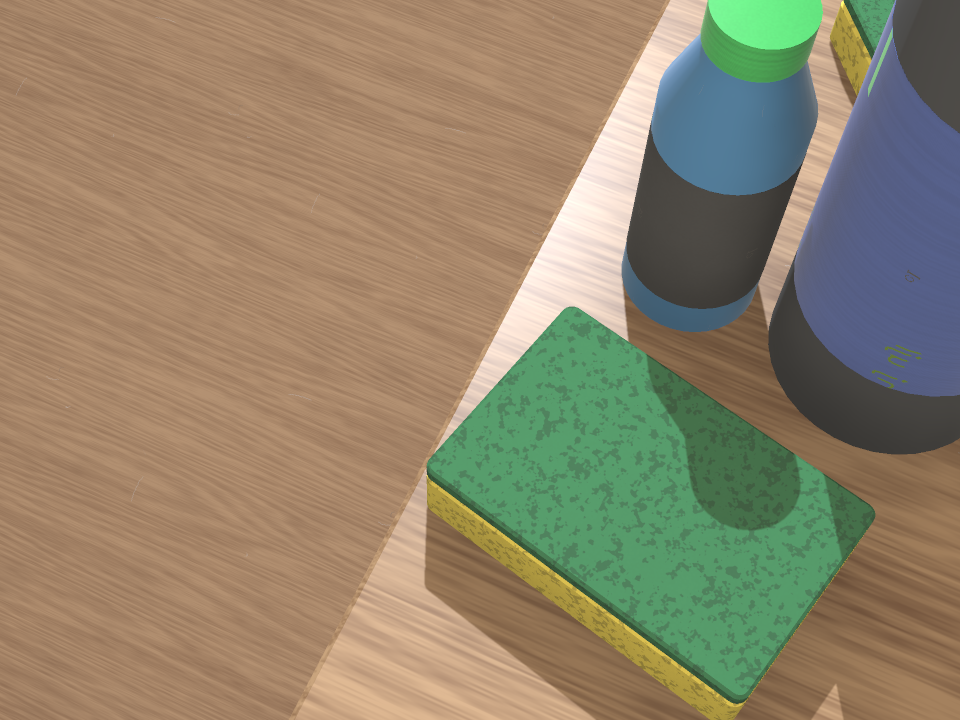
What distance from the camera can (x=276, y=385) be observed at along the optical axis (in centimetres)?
151.0

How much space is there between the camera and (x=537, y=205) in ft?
5.342

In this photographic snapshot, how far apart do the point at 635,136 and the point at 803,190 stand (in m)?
0.062

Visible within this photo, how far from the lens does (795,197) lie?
1.690 feet

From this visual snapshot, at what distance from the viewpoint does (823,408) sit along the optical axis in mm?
461

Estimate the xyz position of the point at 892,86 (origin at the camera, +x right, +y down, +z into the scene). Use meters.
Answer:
(0.100, -0.066, 0.357)

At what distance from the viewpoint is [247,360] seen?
59.96 inches

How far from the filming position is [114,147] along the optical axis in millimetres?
1650

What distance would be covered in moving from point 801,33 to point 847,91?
168 mm

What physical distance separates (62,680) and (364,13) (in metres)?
0.851

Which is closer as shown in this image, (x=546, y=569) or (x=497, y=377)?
(x=546, y=569)

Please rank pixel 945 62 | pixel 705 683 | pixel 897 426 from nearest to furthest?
pixel 945 62
pixel 705 683
pixel 897 426

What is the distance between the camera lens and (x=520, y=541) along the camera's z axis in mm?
419

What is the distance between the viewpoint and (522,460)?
16.93 inches

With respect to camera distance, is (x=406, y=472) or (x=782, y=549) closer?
(x=782, y=549)

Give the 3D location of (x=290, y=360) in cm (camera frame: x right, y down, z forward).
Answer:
(-19.6, 0.1, 152.4)

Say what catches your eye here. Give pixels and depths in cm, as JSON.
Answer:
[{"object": "bottle", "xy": [721, 162], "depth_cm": 40.8}]

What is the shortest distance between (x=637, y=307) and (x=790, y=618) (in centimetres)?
12.6
